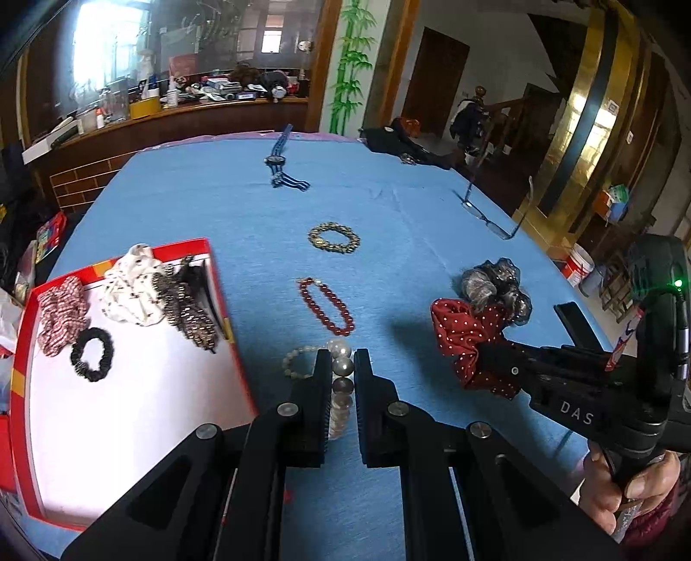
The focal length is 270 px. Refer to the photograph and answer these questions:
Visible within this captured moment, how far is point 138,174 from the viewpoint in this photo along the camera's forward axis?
0.403 m

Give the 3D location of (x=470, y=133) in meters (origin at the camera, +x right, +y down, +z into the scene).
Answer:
(1.409, -1.723, 2.317)

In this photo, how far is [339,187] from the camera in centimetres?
45.2

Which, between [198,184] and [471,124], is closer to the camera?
[198,184]

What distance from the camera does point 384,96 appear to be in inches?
29.27

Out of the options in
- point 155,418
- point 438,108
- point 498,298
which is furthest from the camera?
point 438,108

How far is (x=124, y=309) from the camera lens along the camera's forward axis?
0.577ft

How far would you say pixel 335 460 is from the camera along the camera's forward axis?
170 mm

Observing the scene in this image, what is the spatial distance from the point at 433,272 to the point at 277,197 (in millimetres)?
263

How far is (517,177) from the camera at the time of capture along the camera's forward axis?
228.3cm

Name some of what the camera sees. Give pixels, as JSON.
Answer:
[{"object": "red tray", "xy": [26, 328]}]

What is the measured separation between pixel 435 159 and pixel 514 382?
67.6 cm

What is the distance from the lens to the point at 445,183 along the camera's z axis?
0.577m

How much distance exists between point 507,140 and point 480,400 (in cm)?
351.3

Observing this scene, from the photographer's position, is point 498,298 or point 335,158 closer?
point 498,298

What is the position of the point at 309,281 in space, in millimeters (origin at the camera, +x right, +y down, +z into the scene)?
(-37, -8, 283)

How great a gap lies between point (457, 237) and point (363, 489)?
391 mm

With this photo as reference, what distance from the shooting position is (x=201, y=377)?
188 mm
